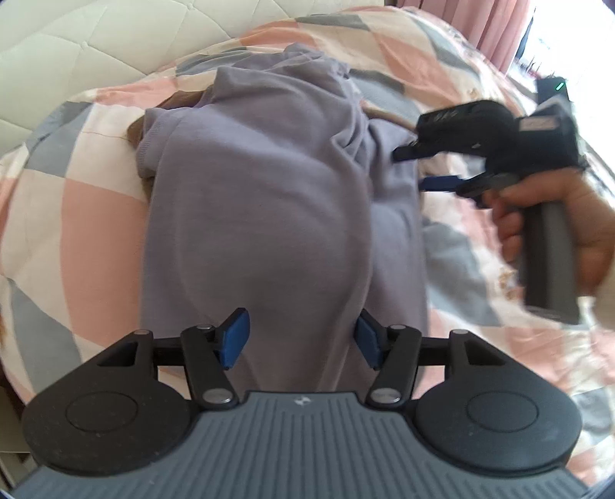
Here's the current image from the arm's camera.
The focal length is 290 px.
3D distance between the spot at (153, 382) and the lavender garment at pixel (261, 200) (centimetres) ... 12.7
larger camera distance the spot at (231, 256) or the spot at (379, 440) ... spot at (231, 256)
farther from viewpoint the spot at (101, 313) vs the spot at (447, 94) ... spot at (447, 94)
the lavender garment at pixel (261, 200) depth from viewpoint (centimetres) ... 17.0
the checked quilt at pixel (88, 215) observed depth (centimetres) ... 19.0
